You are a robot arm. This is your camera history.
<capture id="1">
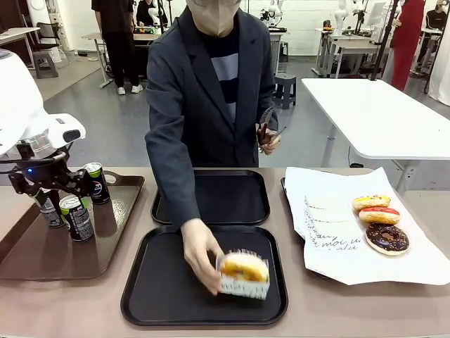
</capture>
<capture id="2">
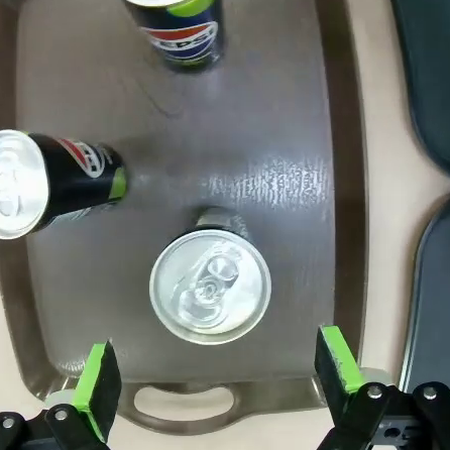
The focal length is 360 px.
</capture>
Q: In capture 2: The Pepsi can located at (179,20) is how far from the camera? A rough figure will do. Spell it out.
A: fifteen centimetres
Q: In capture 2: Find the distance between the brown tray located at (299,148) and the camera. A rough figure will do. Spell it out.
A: twenty-five centimetres
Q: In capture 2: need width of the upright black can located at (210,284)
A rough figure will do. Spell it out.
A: five centimetres
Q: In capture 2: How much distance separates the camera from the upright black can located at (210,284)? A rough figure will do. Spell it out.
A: fifteen centimetres
